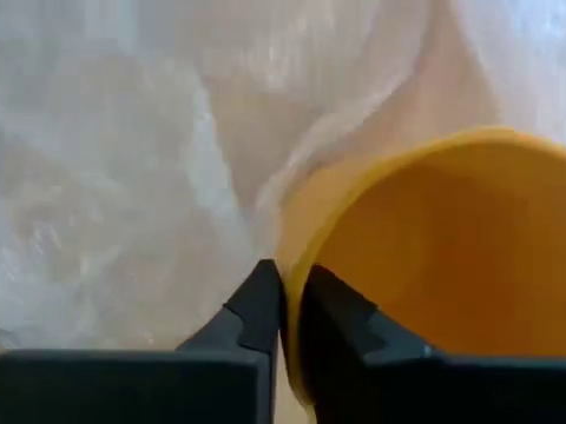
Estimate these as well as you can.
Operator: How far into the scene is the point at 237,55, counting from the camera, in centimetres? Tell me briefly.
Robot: Close to 18.2 cm.
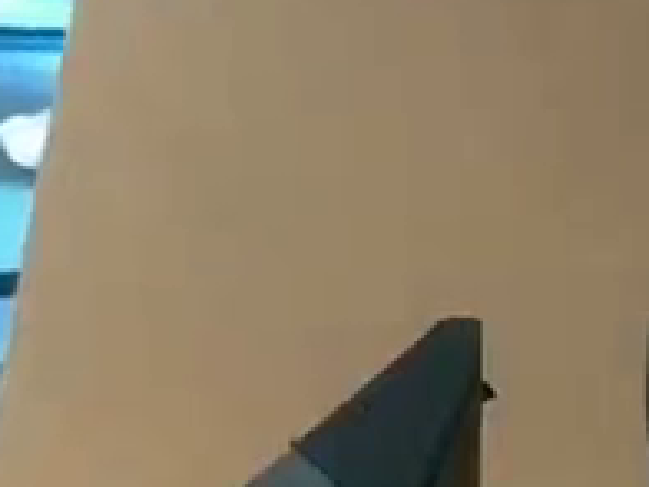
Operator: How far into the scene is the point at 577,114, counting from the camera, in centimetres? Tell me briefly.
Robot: Close to 18.7 cm.
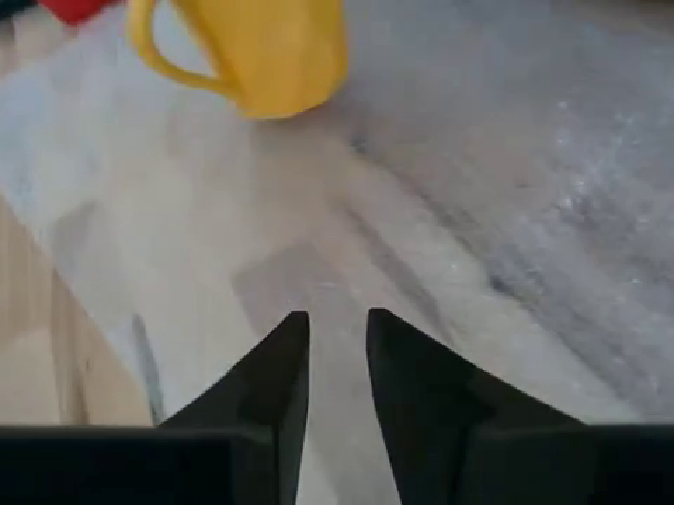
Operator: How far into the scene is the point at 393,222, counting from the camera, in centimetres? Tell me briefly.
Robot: Close to 21.8 cm.
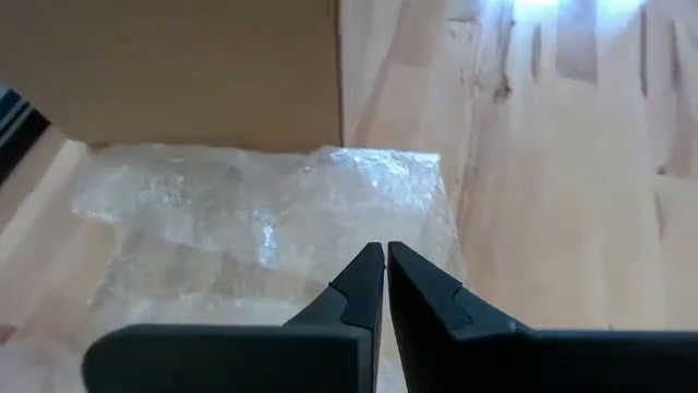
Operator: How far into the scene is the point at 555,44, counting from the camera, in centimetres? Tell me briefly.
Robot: Close to 38.6 cm.
